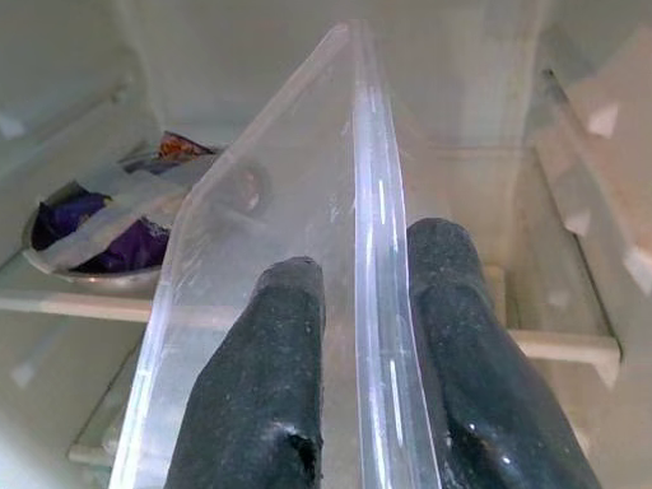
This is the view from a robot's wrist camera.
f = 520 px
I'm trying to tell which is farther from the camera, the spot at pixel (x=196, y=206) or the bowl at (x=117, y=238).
the bowl at (x=117, y=238)
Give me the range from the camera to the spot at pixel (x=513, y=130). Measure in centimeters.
42.7 cm
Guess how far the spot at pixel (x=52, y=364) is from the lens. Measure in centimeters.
40.1 cm
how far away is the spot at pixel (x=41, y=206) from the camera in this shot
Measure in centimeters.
35.8 cm
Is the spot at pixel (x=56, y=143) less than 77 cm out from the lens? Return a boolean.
true
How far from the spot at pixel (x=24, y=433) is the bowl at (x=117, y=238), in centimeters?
18.8 cm
